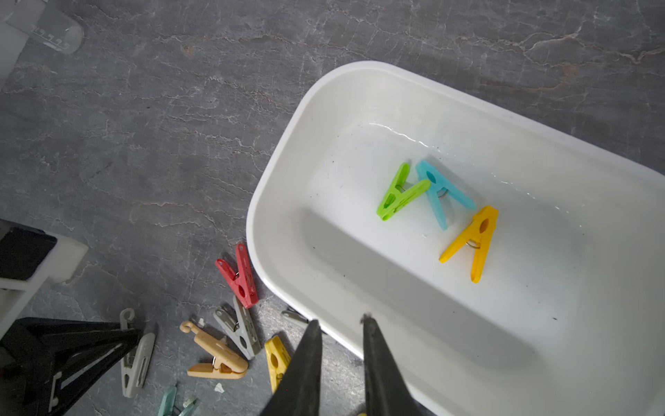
(1) Alignment check: must the storage box @ (288, 172) move left or right in the picture to be in line with the fixed gripper?
[1] left
[2] right
Solution: [2]
(2) Farther from the gripper's fingertips: the green clothespin @ (399, 194) or the blue clothespin @ (440, 194)?
[1] the green clothespin
[2] the blue clothespin
Solution: [2]
(3) in the frame, does the storage box @ (288, 172) sit left or right of the yellow clothespin @ (475, 242)?
[1] right
[2] left
Solution: [2]
(4) On screen, must the yellow clothespin @ (475, 242) move down or up to reach the storage box @ (288, 172)?
[1] down
[2] up
Solution: [2]
(5) Advancing 0.19m: do the gripper fingertips stop short of the yellow clothespin @ (475, 242)?
[1] No
[2] Yes
Solution: [1]
